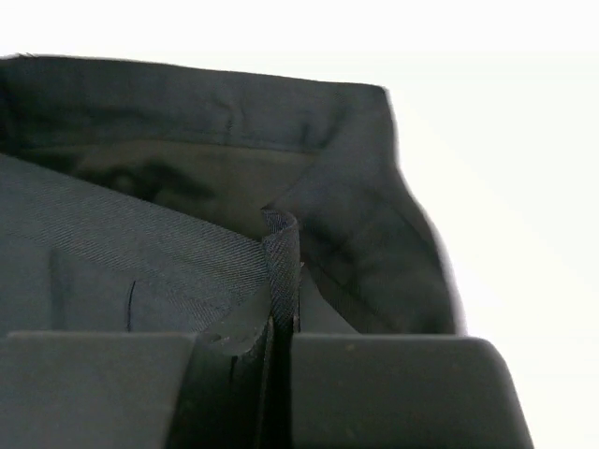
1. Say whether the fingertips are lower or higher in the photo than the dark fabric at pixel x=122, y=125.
lower
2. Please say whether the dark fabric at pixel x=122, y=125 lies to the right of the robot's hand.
nope
